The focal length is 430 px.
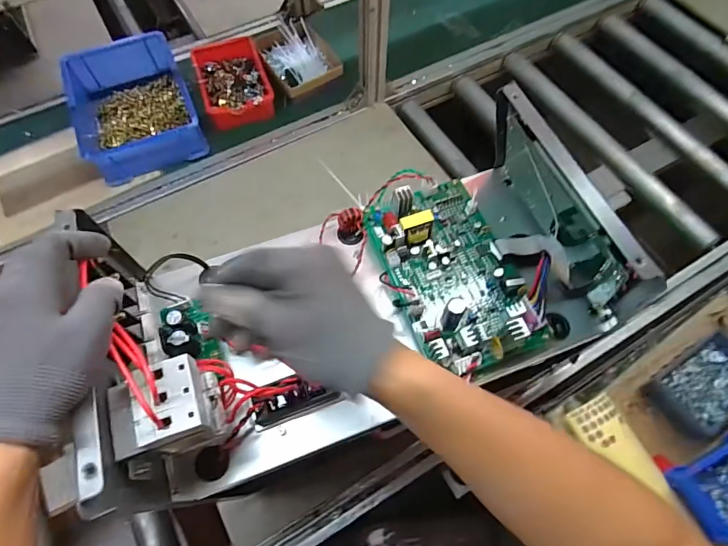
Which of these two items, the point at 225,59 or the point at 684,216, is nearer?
the point at 684,216

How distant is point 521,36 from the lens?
3.360ft

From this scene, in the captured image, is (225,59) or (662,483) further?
(225,59)

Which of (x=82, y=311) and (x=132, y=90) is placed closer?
(x=82, y=311)

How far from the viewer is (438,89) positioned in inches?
37.88

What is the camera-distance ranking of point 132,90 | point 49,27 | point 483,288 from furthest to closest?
point 49,27 > point 132,90 > point 483,288

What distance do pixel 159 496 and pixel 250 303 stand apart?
224 millimetres

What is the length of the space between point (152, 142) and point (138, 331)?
1.630 feet

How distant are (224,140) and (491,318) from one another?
26.60 inches

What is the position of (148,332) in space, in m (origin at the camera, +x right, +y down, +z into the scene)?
(-0.216, 0.060, 0.429)

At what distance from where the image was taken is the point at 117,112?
0.872 meters

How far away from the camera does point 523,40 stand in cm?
102.2

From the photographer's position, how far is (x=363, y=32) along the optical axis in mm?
760

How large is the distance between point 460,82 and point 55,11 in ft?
3.191

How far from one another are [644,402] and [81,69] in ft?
3.830

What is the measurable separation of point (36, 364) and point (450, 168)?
2.396ft

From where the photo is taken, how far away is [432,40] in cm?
101.4

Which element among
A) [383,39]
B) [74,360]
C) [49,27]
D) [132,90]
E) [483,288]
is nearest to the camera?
[74,360]

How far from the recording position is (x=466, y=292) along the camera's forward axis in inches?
16.98

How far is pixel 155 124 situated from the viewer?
34.05 inches

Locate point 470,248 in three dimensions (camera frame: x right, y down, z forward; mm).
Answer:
(113, -26, 454)

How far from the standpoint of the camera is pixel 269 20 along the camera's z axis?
1002mm

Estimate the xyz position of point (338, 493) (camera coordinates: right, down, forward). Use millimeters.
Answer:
(-35, 305, 592)
